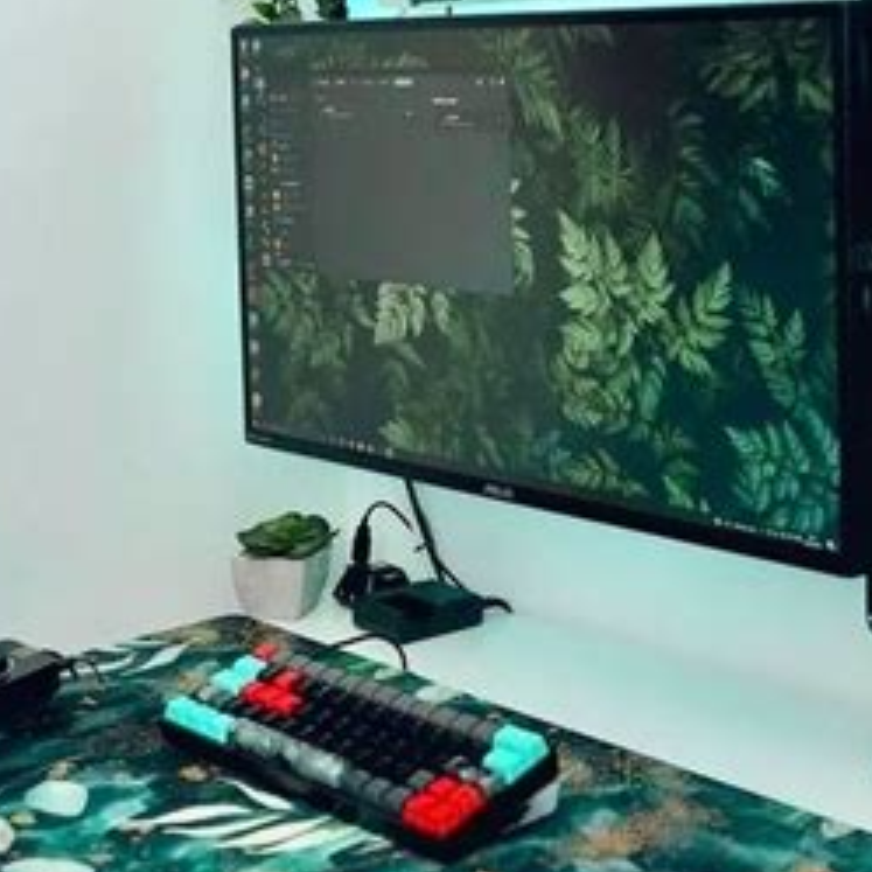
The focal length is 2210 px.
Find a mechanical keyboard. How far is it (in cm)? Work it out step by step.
Location: (369, 751)
Endpoints: (173, 698), (555, 800)
Size in pixels = sqrt((555 - 173)^2 + (800 - 698)^2) = 395 px
True size ≈ 25.4 cm
Depth = focal length * true size / size in pixels = 2210 * 25.4 / 395 = 142.1 cm
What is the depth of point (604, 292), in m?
1.568
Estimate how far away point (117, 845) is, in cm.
136.0
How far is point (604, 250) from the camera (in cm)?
156.5
